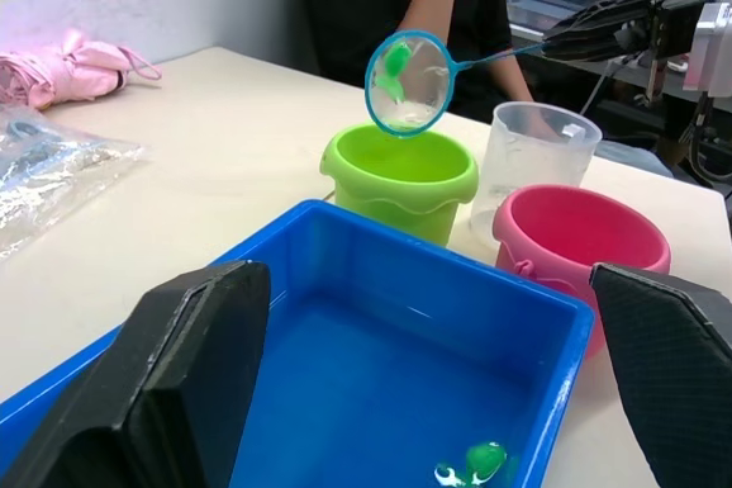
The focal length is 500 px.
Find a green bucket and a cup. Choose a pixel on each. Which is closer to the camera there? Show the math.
Green bucket: at (409, 184), depth ≈ 33.7 cm
Cup: at (541, 145), depth ≈ 40.9 cm
Compare the depths: 33.7 < 40.9
Answer: green bucket
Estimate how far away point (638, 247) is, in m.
0.361
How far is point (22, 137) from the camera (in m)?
0.448
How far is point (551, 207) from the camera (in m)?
0.376
